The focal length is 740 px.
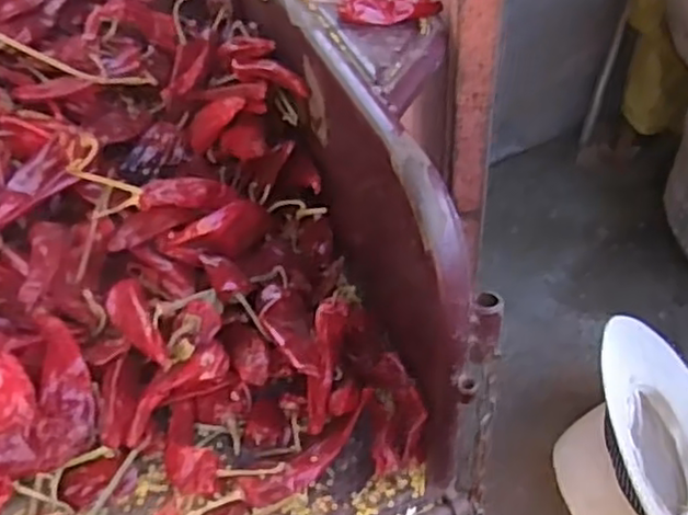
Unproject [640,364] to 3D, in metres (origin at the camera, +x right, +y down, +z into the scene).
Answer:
(0.356, 0.129, 0.841)

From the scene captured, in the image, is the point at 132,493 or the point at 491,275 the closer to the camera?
the point at 132,493

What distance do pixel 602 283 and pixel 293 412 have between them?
0.80 metres

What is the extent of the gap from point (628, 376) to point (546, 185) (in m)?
0.61

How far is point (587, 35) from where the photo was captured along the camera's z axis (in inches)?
51.02

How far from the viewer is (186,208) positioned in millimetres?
597

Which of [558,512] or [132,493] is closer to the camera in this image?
[132,493]

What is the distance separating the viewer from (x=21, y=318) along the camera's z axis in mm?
574

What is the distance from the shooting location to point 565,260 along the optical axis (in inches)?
48.39

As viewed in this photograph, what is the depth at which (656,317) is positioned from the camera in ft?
3.61

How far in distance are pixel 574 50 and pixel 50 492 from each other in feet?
3.70

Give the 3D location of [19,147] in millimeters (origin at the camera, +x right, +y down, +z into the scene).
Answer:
(-227, -79, 603)

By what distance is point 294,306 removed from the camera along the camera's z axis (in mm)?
556

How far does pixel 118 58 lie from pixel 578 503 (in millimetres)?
646

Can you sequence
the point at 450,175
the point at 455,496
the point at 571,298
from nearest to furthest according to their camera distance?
the point at 455,496 < the point at 450,175 < the point at 571,298

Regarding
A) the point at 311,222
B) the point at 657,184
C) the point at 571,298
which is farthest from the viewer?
the point at 657,184

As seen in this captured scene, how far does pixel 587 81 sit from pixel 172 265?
3.366 ft

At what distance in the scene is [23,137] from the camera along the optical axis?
0.60 meters

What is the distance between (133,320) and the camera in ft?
1.74

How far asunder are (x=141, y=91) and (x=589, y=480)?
0.61m

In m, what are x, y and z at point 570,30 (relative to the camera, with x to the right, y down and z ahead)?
(0.403, -0.407, 1.274)

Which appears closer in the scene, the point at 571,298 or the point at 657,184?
the point at 571,298

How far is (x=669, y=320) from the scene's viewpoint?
1.09 m
